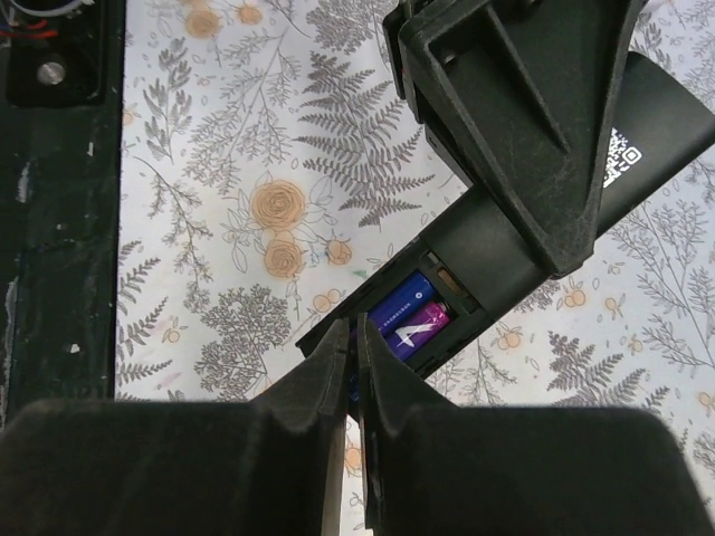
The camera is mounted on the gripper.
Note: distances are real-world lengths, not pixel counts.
Euclidean distance the point at (606, 162) to the point at (182, 89):
12.6 in.
the point at (606, 162) depth value:
5.0 in.
farther object (the point at (515, 76) | the point at (182, 89)):
The point at (182, 89).
